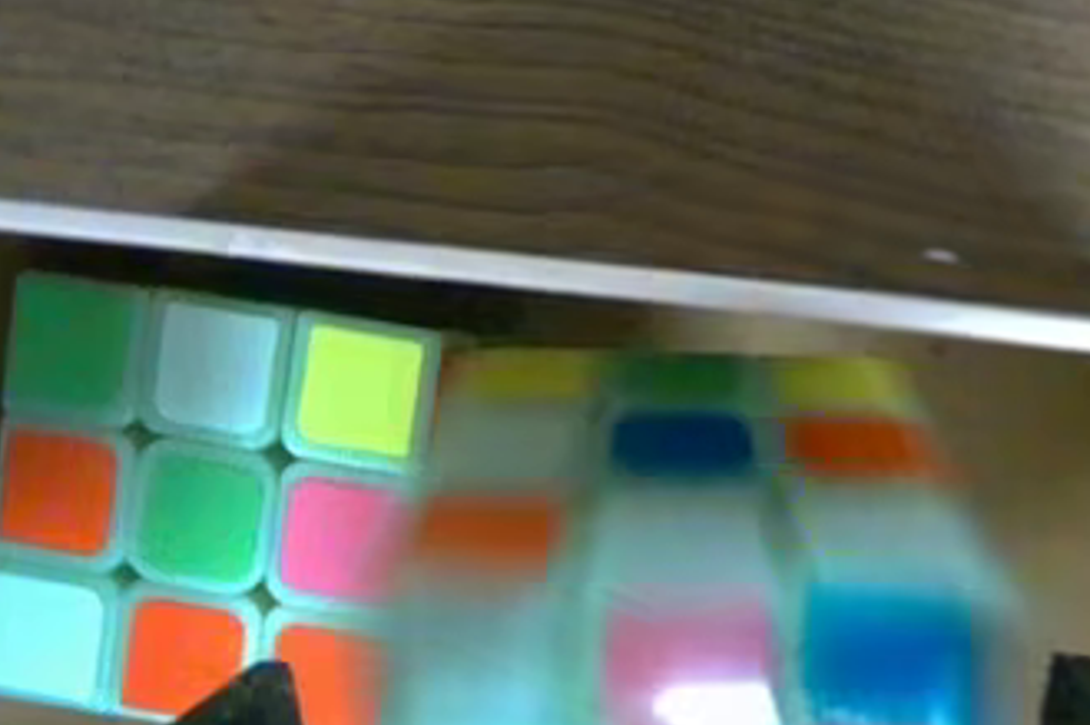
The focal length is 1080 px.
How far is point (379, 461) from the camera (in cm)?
13.7
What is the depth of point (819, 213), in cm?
19.2
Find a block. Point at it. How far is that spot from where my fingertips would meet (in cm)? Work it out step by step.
Where the fingertips would meet: at (640, 721), depth ≈ 9.5 cm
Block: at (74, 316), depth ≈ 13.8 cm
Forward = object depth - fingertip depth = 13.8 - 9.5 = 4.3 cm
Right of the fingertips ≈ -7.3 cm
Down from the fingertips ≈ -3.6 cm
Straight-line distance = √(forward² + right² + down²) = √(4.3² + (-7.3)² + (-3.6)²) = 9.2 cm
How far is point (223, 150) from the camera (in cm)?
19.7
